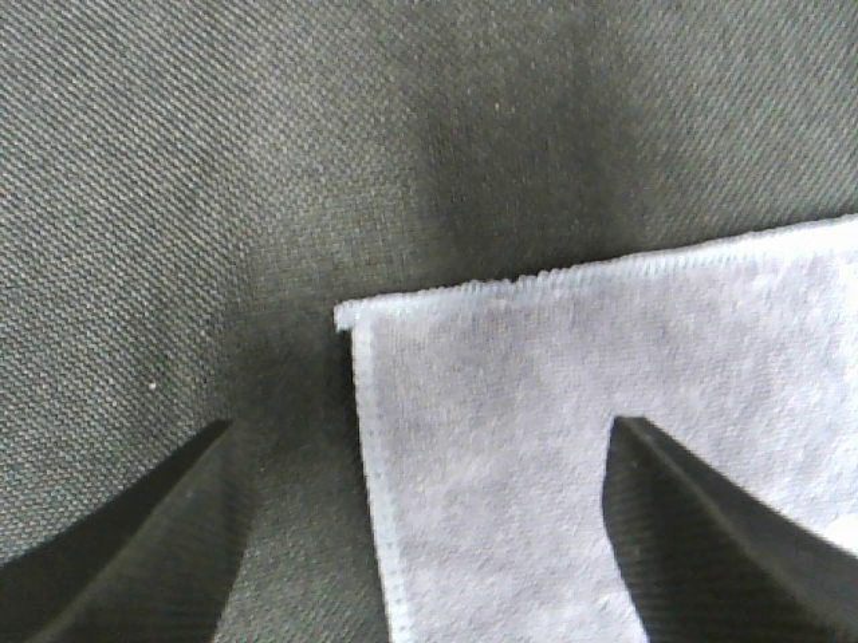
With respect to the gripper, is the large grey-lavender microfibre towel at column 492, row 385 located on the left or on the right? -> I'm going with right.
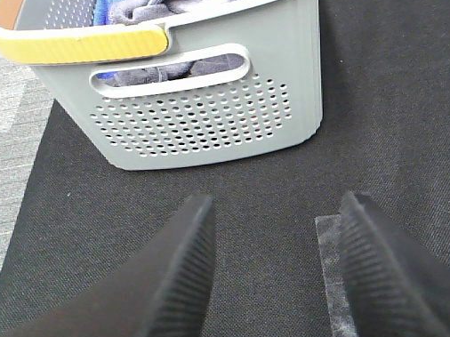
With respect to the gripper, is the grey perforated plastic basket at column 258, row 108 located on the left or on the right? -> I'm going with left.
